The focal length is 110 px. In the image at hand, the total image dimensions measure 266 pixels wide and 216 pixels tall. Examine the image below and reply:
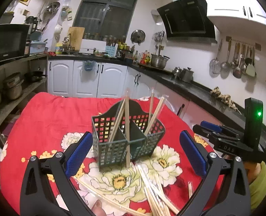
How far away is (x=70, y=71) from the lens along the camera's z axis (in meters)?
1.279

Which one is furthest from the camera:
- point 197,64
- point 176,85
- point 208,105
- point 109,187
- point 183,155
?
point 197,64

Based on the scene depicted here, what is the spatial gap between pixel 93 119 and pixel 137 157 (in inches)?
6.42

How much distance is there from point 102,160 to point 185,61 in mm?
1448

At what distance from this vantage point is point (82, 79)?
1.411m

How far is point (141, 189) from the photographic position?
201 mm

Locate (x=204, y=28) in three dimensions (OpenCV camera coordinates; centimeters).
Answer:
(77.4, -84.6, 70.7)

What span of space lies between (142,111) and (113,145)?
132 millimetres

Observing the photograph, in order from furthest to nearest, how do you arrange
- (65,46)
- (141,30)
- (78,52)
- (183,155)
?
(141,30)
(78,52)
(65,46)
(183,155)

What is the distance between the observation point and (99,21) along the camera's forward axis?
154.2 centimetres

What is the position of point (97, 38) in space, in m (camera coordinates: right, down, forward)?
(-0.683, -1.324, 1.650)

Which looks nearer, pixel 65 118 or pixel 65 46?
pixel 65 118

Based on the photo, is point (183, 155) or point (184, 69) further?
point (184, 69)

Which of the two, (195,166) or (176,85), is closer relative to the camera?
(195,166)

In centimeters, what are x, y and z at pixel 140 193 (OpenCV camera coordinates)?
(1.7, 20.3, 19.1)

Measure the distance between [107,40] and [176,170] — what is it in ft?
7.117

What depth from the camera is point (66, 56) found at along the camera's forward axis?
1.153 meters

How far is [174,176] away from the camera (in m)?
0.246

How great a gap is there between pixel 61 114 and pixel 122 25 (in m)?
2.164

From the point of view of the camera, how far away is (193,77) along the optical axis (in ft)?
3.637

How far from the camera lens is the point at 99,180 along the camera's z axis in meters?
0.199

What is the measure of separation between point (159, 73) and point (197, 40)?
686 mm

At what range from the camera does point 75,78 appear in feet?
4.467
